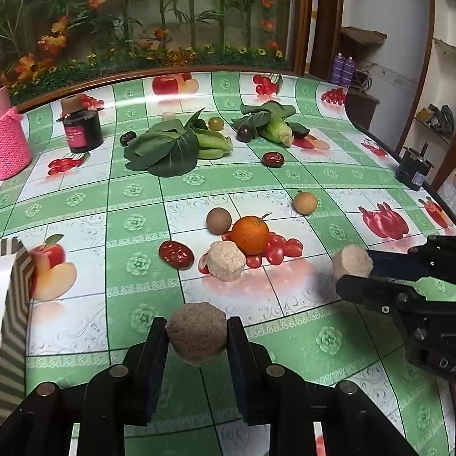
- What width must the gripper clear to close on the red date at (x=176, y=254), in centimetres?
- About 1.9 cm
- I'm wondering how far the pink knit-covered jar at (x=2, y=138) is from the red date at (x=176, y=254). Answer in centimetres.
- About 32.6 cm
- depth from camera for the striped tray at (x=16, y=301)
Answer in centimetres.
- About 14.4 cm
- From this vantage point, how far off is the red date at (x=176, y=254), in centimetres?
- About 18.5 cm
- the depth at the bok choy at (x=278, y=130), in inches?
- About 12.4 in
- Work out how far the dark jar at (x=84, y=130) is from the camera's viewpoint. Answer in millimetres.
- About 296 mm
